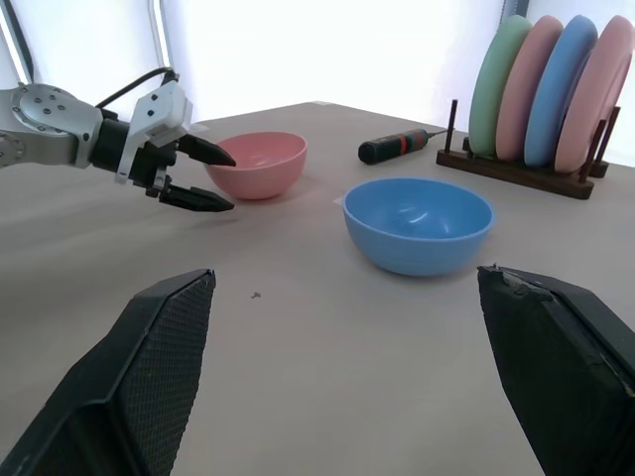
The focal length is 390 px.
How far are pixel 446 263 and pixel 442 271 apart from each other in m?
0.011

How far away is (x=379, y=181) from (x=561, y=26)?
309 millimetres

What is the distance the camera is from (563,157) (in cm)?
46.1

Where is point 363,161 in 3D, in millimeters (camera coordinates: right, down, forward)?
(78, -116, 592)

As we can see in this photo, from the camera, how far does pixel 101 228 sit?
16.54 inches

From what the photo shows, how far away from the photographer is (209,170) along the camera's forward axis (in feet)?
1.440

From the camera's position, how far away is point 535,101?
18.02 inches

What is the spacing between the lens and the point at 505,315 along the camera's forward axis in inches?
3.36

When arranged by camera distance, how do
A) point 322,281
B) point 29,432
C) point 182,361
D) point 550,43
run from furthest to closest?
point 550,43 → point 322,281 → point 182,361 → point 29,432

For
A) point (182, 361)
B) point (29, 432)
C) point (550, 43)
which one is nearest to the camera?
point (29, 432)

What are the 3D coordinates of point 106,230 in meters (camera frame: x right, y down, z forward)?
(-0.219, -0.008, 0.416)

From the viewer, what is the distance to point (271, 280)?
33.9cm

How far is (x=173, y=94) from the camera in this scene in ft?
1.096

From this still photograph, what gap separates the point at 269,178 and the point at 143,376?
386 mm

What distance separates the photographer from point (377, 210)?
1.257ft

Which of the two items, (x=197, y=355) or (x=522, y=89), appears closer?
(x=197, y=355)

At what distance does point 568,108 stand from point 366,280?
13.09 inches

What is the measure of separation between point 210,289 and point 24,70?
170.5 centimetres

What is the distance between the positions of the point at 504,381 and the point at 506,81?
0.494 meters

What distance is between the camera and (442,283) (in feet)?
1.095

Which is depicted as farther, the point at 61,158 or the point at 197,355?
the point at 61,158

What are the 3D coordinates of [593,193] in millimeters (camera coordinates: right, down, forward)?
(364, -57, 500)

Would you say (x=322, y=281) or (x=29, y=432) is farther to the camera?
(x=322, y=281)
